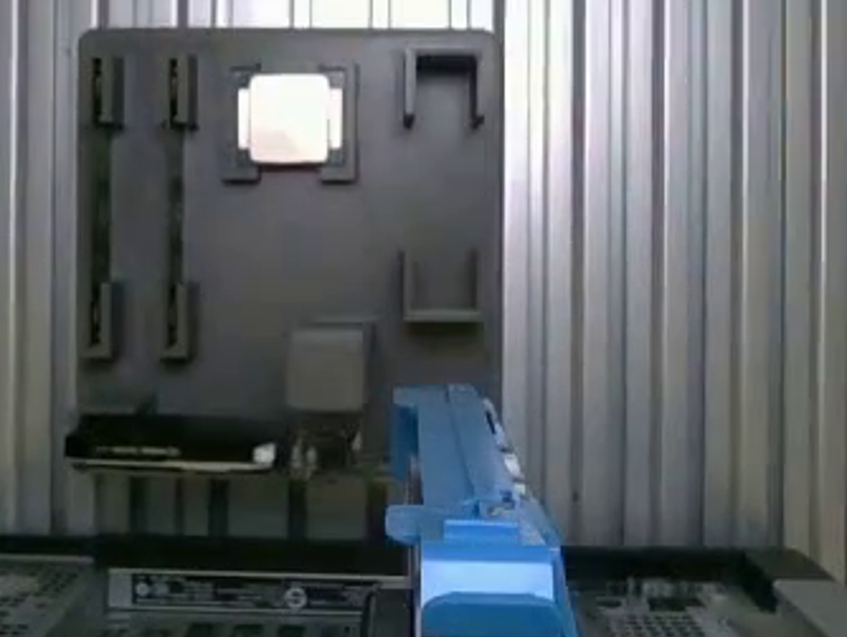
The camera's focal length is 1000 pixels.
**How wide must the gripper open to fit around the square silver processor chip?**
4.8 centimetres.

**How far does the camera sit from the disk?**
10.7 centimetres.

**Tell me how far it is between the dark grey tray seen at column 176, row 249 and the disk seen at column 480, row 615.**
39.5 centimetres.

